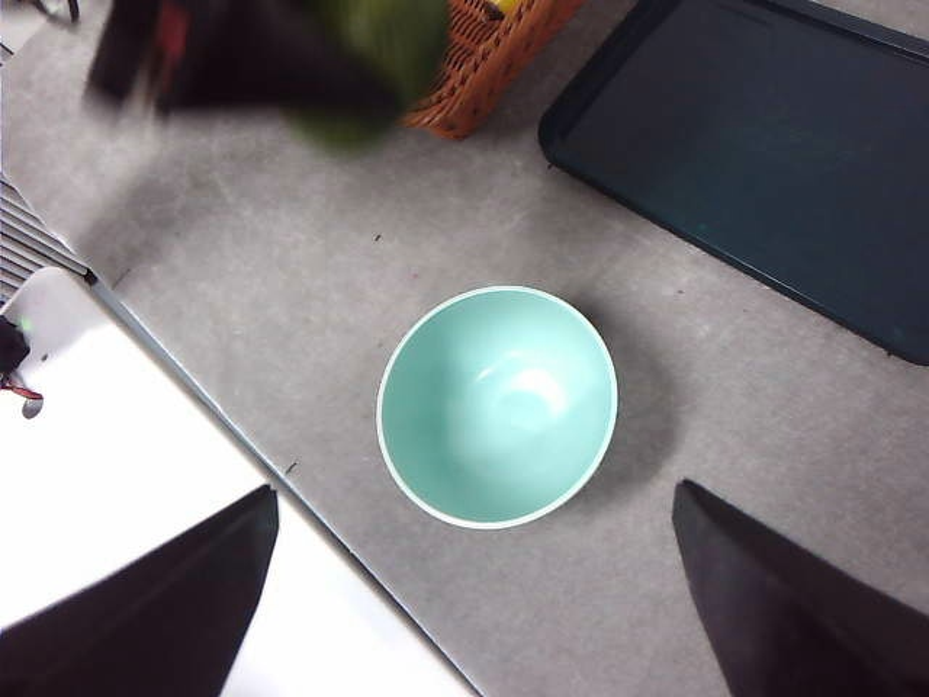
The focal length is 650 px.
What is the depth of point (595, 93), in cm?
41.8
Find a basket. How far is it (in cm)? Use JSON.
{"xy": [488, 51], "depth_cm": 37.7}
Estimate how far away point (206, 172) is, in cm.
50.8
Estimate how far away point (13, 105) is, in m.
0.62
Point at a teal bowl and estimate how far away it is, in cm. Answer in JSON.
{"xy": [498, 400], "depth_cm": 36.6}
